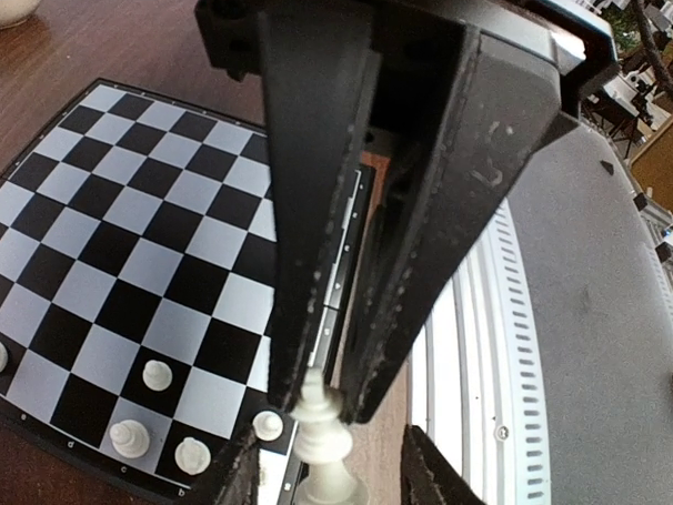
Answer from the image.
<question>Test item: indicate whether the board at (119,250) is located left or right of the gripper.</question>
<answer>left</answer>
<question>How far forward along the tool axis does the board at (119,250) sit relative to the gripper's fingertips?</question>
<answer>0.125 m</answer>
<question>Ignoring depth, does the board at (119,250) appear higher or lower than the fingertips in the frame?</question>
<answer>higher</answer>
